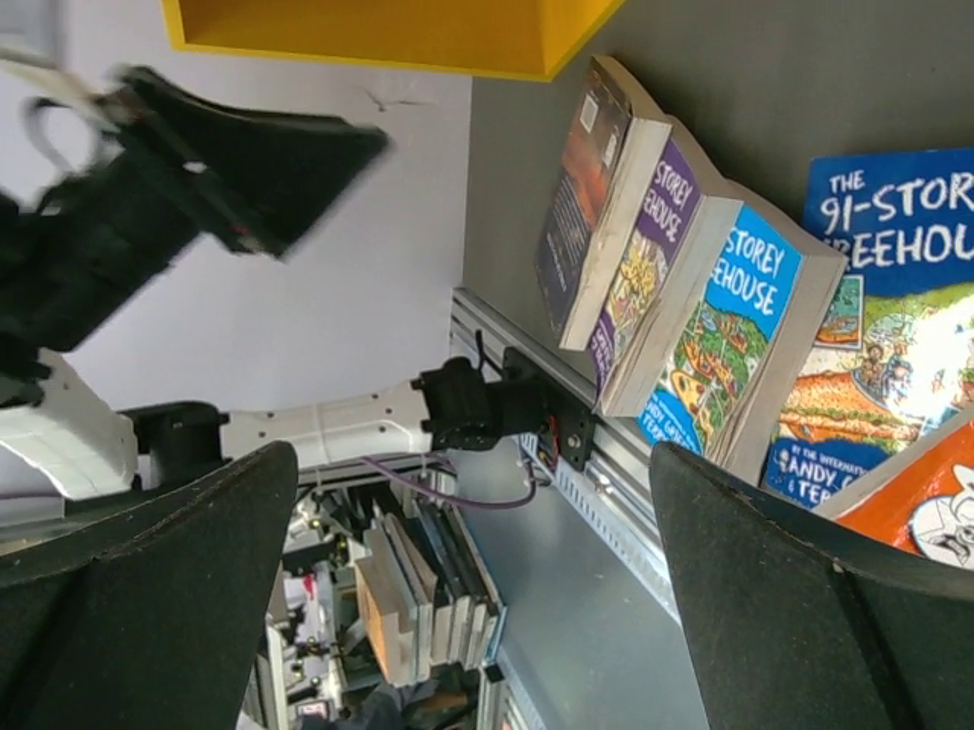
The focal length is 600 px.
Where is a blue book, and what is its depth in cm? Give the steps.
Position in the image: (888, 373)
Edges: (864, 473), (911, 153)
Apparent span = √((911 − 864)² + (473 − 153)²) = 323 px
True span ≈ 16.1 cm
Depth = focal length × true span ÷ apparent span = 600 × 16.1 ÷ 323 = 29.9 cm
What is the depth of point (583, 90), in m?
0.519
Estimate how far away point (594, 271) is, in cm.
48.6
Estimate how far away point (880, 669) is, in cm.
6.4
